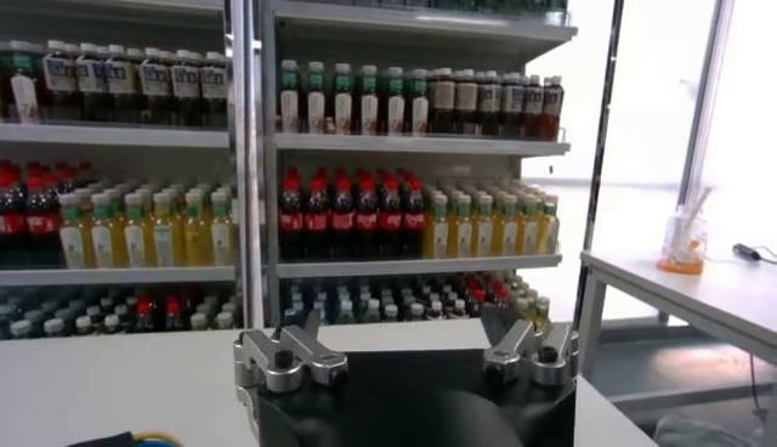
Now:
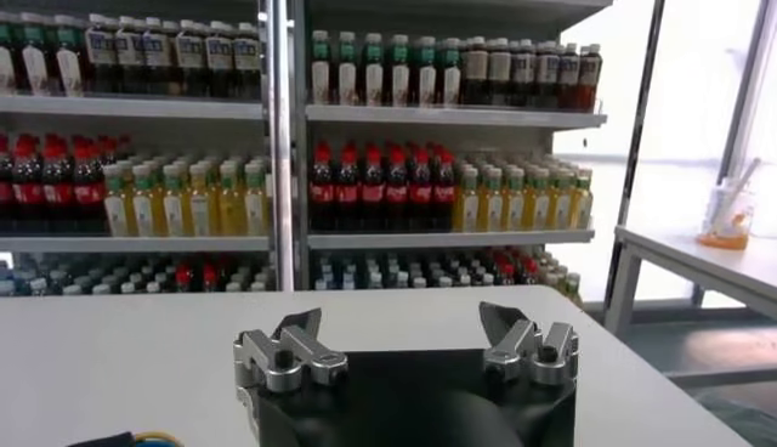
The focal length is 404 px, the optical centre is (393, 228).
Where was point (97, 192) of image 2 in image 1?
[52, 222]
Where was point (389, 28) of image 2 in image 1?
[357, 59]
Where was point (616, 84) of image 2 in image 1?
[579, 112]
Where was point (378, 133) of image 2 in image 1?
[349, 159]
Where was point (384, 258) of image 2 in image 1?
[355, 285]
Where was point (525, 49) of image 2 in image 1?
[490, 80]
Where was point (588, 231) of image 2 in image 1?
[555, 256]
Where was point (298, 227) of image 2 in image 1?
[266, 256]
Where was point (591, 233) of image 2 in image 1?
[559, 258]
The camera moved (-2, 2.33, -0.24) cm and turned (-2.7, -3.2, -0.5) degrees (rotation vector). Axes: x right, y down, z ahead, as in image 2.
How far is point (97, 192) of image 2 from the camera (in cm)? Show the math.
In image 1: (52, 222)
Lens distortion: small
Corrected for the turn = (52, 222) rotated by (2.7, 3.2, 0.5) degrees = (88, 201)
Parallax in x = 88 − 97 = -9 px, too small to triangulate
Estimated depth ≈ 105.9 cm
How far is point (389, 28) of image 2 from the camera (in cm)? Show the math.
In image 1: (357, 59)
Lens distortion: small
Corrected for the turn = (357, 59) rotated by (2.7, 3.2, 0.5) degrees = (381, 37)
Parallax in y = 37 − 28 = 9 px, too small to triangulate
Estimated depth ≈ 134.5 cm
